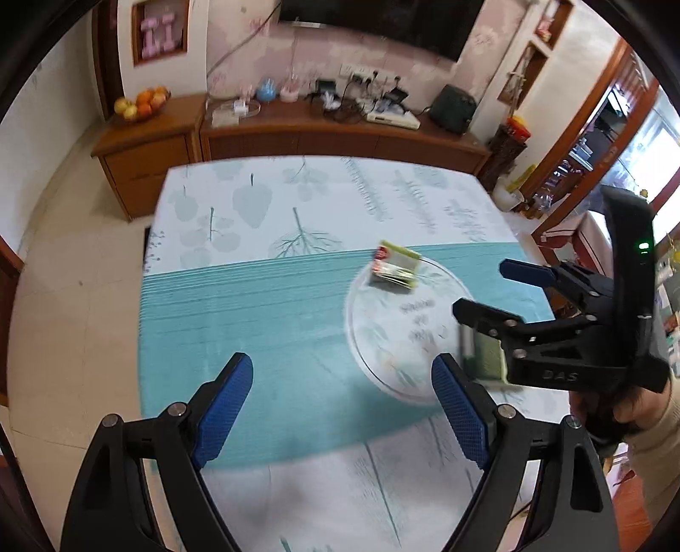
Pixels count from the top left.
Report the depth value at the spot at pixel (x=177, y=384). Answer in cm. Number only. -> 21.8
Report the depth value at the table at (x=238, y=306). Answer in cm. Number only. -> 27.3
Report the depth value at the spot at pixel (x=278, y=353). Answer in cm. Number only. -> 26.0
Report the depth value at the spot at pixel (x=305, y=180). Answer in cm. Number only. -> 39.2
